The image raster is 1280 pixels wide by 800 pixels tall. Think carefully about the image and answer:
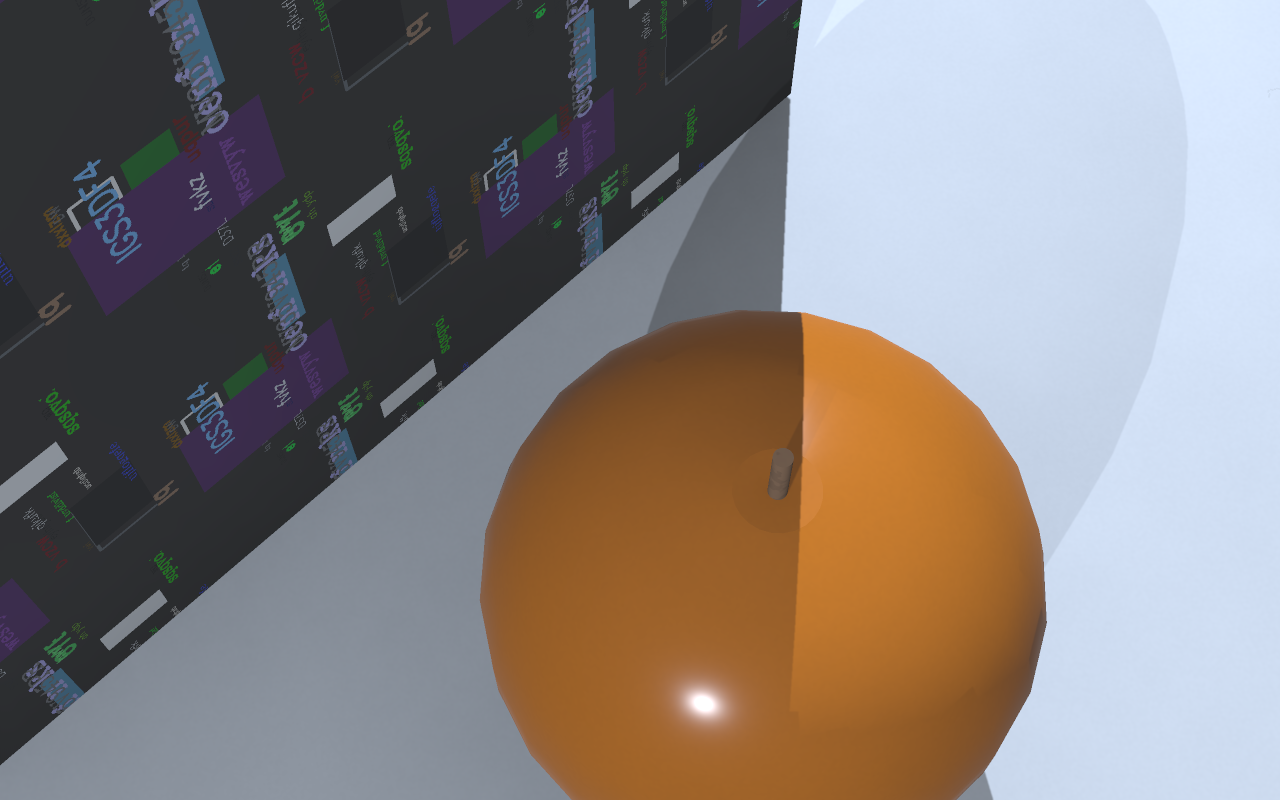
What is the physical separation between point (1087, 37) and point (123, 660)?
0.20m

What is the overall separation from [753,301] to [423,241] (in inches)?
2.81

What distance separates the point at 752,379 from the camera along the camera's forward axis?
0.24 meters

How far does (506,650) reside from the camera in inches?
9.70

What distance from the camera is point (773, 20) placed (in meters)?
0.31

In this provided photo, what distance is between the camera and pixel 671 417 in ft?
0.78

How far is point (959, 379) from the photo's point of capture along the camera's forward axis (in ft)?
1.04

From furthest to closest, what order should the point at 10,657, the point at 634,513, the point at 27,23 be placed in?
1. the point at 10,657
2. the point at 634,513
3. the point at 27,23

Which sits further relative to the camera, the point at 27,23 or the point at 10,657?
the point at 10,657

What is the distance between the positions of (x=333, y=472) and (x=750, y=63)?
3.83 inches

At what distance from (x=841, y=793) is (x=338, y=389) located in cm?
10.2

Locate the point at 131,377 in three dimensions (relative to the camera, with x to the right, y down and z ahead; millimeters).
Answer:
(-65, -3, 240)

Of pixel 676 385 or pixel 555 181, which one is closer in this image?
pixel 676 385

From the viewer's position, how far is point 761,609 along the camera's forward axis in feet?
0.74

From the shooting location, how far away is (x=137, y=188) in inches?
8.40

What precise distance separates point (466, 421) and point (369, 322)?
0.131ft

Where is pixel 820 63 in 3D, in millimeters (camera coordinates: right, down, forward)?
(33, -61, 344)

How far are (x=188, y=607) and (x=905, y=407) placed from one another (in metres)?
0.12

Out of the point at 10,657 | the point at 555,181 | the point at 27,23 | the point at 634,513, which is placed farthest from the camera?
the point at 555,181

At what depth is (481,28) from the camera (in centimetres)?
24.5

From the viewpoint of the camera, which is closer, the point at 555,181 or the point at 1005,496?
the point at 1005,496

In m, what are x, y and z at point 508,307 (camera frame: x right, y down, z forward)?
(-0.022, -0.015, 0.313)

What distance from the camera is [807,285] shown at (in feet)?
1.07
